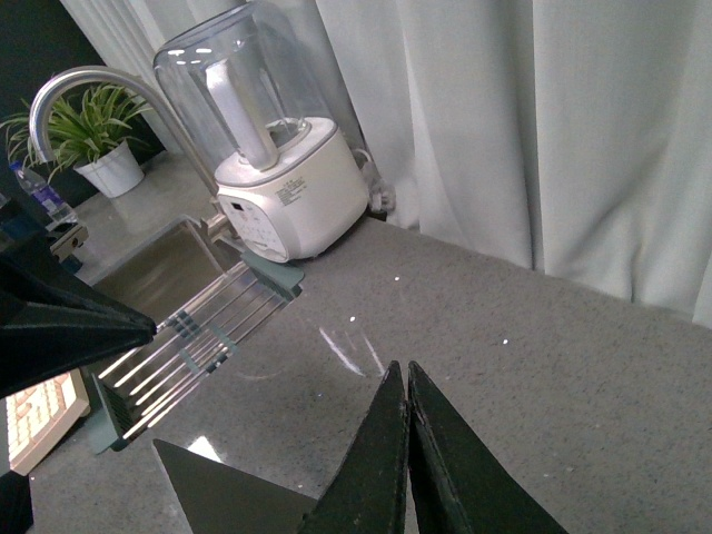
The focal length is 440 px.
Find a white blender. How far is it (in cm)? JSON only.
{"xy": [234, 77], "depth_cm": 58.1}
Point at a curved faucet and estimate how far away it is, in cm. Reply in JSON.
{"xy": [75, 77], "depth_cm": 67.4}
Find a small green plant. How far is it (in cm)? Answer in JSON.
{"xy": [87, 130], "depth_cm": 125.8}
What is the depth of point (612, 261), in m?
0.473
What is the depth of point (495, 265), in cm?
59.2
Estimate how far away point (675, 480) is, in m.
0.344
